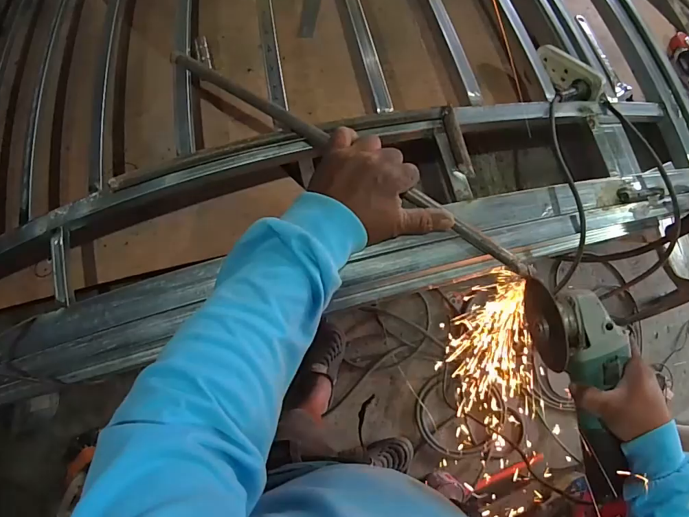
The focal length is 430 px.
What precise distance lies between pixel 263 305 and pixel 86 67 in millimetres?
489

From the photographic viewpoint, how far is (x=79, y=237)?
1.614ft

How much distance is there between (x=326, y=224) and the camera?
38.0 cm

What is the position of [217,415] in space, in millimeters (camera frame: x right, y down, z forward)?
(-89, 101, 263)

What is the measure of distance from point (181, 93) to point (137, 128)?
0.457ft

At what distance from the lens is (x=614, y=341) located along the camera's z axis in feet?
1.159

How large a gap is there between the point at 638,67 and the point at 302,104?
0.556 m

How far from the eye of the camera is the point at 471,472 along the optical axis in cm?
110.2

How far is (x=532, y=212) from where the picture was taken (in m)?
0.449

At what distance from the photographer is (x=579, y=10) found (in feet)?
2.154

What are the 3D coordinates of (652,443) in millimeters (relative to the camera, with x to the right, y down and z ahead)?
(300, 184, 309)

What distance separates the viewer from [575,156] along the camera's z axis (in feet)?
2.083

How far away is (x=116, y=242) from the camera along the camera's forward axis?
1.703 ft

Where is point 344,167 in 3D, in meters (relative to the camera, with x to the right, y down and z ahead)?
(-0.001, -0.085, 0.394)

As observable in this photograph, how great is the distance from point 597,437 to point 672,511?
0.423ft

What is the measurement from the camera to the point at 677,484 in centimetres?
26.4
